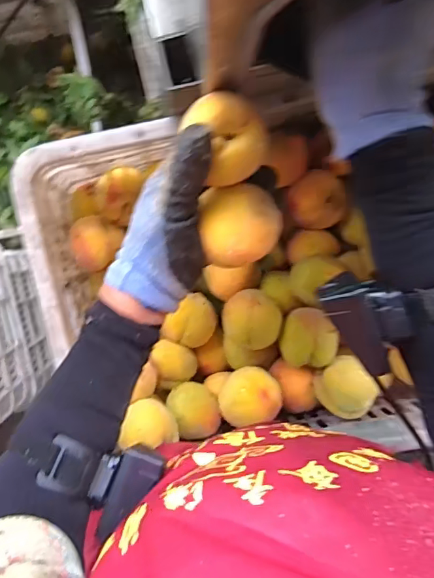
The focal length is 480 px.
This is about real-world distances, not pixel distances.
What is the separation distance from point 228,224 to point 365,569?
0.218 meters

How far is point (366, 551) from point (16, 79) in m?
1.423

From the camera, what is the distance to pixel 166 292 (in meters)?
0.361

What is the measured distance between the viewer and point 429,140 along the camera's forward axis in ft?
1.019

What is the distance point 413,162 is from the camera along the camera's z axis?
312 mm

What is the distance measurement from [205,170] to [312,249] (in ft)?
0.999

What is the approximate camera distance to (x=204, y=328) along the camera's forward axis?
58.5 centimetres

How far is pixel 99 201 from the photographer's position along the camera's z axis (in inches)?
20.67

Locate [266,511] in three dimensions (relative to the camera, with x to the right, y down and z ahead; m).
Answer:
(0.024, 0.114, 0.252)

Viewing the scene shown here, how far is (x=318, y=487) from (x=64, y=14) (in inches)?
47.56

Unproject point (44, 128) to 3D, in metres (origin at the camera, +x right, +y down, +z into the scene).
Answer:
(-0.493, -0.454, 1.324)

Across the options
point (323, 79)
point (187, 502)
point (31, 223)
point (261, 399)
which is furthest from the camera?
point (261, 399)

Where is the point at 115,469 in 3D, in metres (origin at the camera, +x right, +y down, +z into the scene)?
(-0.077, 0.134, 0.354)

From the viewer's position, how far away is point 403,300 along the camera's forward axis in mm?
324

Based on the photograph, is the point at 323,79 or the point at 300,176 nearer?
the point at 323,79

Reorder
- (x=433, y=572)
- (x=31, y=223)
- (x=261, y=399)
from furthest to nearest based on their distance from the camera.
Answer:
(x=261, y=399)
(x=31, y=223)
(x=433, y=572)

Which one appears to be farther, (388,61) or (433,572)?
(388,61)

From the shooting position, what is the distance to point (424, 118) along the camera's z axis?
308mm

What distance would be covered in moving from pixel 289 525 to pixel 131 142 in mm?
344

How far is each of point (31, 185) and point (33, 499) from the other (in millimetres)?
273

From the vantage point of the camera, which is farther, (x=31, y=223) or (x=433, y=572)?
(x=31, y=223)

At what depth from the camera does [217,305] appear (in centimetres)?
59.8

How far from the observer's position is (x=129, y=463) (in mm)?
349
